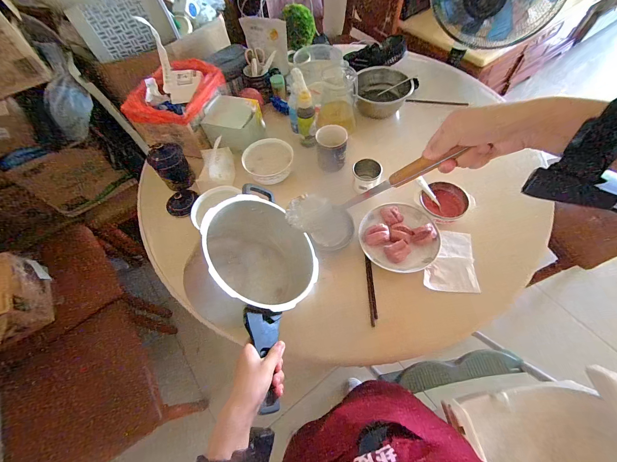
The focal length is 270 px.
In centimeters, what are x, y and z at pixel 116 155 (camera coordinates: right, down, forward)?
(-76.4, -30.0, 106.6)

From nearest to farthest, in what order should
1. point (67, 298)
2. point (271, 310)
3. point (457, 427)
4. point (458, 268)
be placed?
point (271, 310), point (457, 427), point (458, 268), point (67, 298)

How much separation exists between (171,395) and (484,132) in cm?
143.7

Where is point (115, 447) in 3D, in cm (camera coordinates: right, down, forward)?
(-73.9, 83.2, 102.9)

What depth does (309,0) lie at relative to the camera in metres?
1.09

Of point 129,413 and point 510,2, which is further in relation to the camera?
point 129,413

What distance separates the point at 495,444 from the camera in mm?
657

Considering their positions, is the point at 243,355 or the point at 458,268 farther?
the point at 458,268

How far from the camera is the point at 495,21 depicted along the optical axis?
0.94 m

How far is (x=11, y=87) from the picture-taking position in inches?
32.36

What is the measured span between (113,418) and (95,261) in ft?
2.07

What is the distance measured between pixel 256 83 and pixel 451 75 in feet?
2.38

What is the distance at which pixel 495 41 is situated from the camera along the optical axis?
1.00 meters

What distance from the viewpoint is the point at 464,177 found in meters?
0.68

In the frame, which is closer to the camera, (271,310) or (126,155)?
(271,310)

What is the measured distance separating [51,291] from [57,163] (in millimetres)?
461

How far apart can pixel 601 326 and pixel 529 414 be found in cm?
86.1

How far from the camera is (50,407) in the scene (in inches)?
34.02

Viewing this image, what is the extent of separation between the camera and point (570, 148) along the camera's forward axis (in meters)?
0.26

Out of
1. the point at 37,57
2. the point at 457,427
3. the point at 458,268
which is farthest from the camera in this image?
the point at 37,57

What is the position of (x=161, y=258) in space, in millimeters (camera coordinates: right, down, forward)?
(-383, 73, 699)

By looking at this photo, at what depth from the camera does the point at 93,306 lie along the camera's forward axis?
1.11 metres

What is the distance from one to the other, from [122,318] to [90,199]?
1.752 feet
